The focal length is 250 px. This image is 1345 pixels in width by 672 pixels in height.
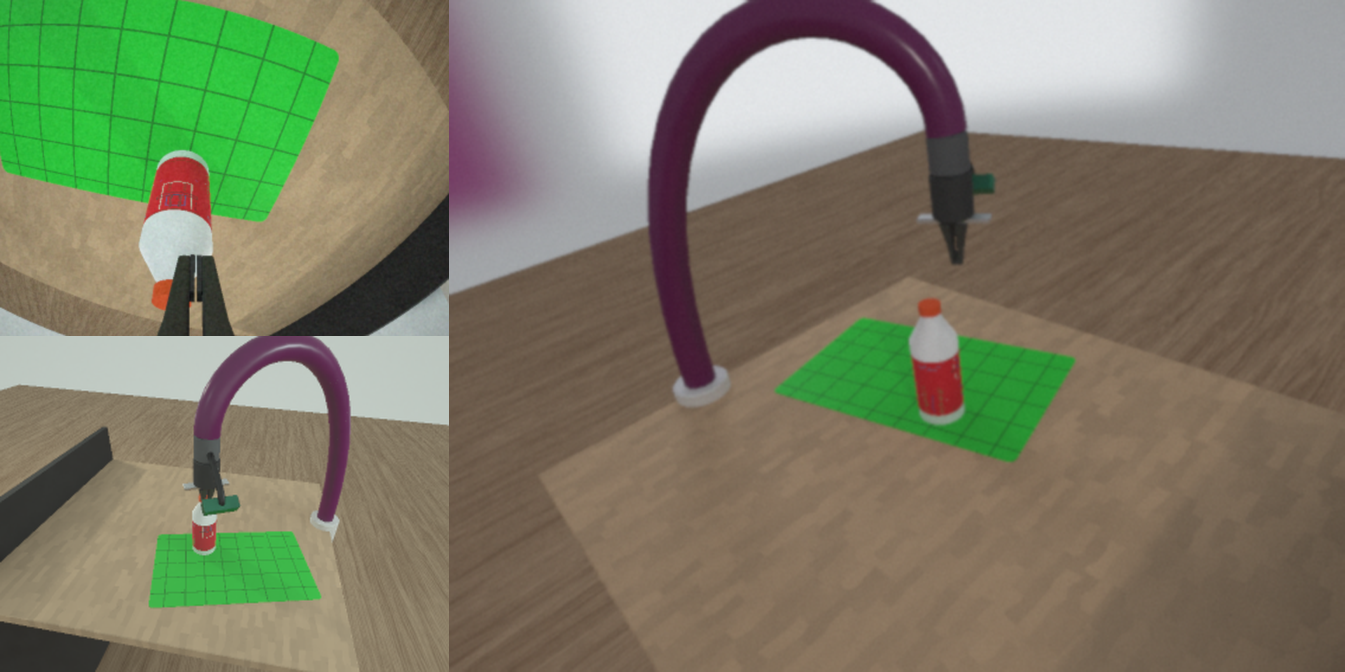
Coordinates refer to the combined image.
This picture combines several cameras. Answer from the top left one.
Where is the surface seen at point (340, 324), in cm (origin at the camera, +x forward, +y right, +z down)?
(49.4, 29.9, 38.3)

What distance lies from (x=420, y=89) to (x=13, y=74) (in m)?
0.533

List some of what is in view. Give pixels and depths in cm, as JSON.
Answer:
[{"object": "bottle", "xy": [176, 219], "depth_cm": 19.6}]

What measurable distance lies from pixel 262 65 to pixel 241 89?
0.113ft

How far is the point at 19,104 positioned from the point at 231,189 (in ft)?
0.994

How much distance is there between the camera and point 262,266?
17.26 inches

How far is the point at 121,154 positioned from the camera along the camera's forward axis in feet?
0.946

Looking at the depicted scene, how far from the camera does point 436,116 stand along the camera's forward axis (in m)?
0.292

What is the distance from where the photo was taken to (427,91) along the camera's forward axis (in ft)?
0.886

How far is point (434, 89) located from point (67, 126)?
1.648 ft

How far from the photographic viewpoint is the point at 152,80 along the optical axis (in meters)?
0.245

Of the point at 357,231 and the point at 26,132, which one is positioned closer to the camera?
the point at 26,132

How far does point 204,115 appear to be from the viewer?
0.893ft

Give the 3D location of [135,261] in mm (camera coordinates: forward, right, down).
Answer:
(407, -158, 169)

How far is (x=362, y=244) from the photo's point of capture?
0.437 meters

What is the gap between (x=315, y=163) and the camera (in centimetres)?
32.2

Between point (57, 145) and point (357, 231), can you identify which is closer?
point (57, 145)
